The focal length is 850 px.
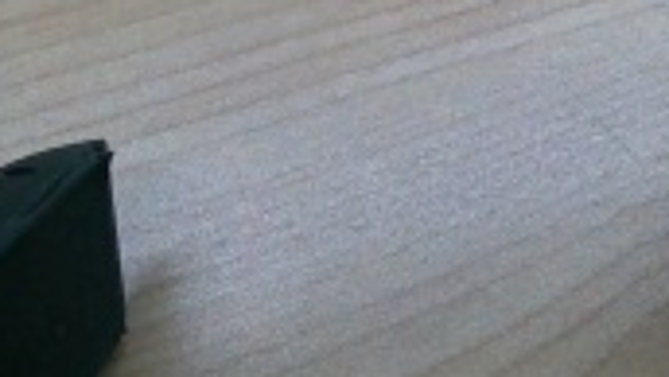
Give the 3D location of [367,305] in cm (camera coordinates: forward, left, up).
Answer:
(10.5, -0.4, -1.4)

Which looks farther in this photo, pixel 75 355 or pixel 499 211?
pixel 499 211

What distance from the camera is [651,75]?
0.118 m

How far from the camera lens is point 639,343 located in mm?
102

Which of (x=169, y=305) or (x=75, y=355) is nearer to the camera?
(x=75, y=355)

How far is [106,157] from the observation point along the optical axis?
8.7cm

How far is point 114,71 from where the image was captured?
0.120 meters

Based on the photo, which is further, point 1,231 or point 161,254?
point 161,254

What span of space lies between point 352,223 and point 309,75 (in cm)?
2.3

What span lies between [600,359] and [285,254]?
41 millimetres

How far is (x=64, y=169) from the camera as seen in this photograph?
8.3 centimetres

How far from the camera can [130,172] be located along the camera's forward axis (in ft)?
0.374

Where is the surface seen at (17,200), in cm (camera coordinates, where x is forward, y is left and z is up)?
(7.7, 2.8, -0.1)

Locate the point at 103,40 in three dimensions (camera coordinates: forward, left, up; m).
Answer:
(0.123, 0.033, 0.022)

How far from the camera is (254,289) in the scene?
0.107 metres

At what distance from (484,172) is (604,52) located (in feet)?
0.088

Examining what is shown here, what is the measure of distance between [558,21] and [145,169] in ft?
0.206

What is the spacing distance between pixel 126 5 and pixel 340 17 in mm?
32

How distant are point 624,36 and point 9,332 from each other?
0.092 metres

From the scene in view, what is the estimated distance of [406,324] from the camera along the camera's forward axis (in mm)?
104

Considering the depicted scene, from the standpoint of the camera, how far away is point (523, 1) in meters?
0.124
